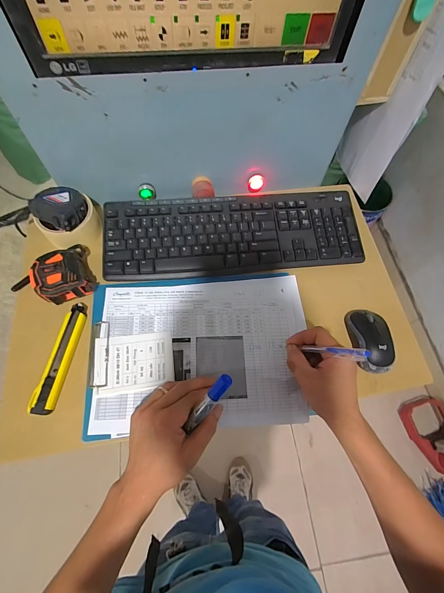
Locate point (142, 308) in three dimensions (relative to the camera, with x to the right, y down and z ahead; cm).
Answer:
(-12.4, 1.9, 43.6)

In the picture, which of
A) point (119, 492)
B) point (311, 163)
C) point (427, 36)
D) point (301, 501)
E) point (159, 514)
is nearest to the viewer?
point (119, 492)

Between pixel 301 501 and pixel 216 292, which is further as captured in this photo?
pixel 301 501

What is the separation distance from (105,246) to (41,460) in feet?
5.103

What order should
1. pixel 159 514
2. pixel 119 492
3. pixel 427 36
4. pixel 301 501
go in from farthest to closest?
1. pixel 301 501
2. pixel 159 514
3. pixel 427 36
4. pixel 119 492

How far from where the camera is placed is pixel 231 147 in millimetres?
460

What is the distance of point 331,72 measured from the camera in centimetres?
37.3

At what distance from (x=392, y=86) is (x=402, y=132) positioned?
0.069m

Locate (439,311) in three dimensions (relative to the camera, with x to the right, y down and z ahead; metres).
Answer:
(1.072, 0.073, 1.383)

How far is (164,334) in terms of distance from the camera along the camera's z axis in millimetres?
421

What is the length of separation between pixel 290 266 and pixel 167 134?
28.0 centimetres

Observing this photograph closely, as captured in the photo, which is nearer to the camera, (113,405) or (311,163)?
(113,405)

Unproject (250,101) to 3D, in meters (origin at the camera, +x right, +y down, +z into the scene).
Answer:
(0.040, -0.274, 0.394)

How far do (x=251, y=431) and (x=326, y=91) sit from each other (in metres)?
1.425

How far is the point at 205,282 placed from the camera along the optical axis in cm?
45.4

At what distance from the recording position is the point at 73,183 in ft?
1.520

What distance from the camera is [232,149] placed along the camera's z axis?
46.4cm

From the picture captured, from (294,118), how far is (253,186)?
0.122 m

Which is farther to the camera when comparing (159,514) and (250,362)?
(159,514)

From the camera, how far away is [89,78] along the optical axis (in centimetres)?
33.8

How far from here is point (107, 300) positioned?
439mm

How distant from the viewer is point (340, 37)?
34.2 centimetres

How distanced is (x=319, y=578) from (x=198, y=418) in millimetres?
1382
